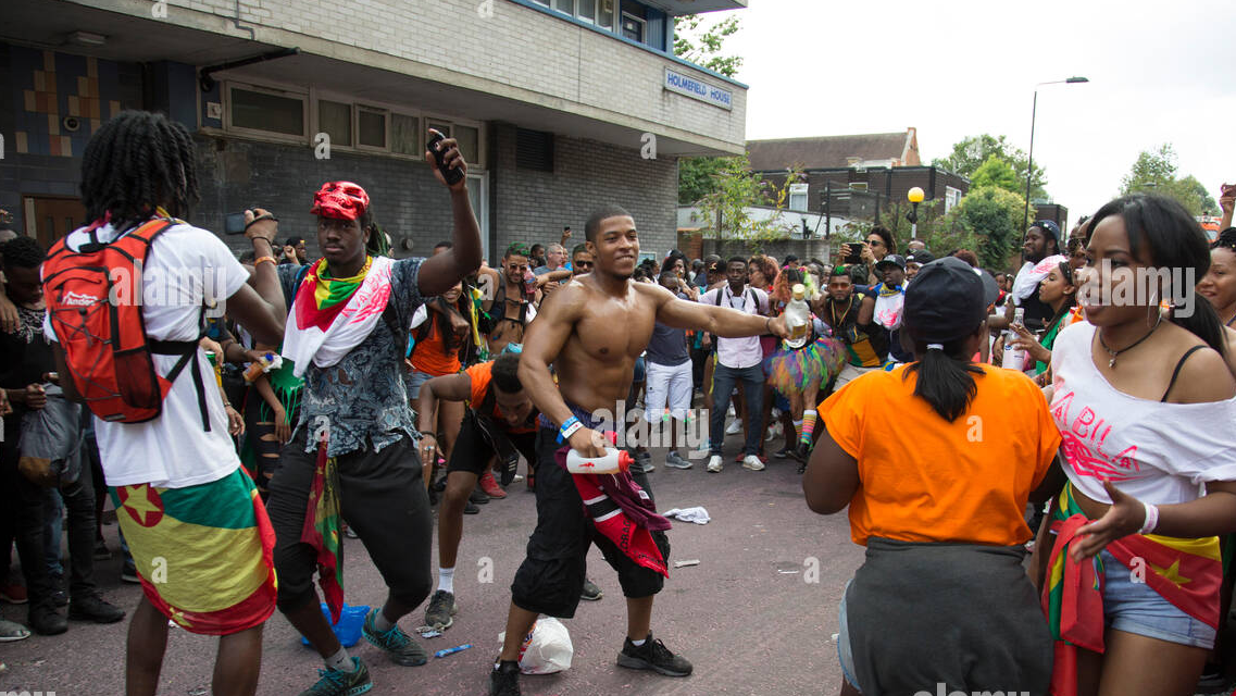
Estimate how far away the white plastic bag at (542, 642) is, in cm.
437.1
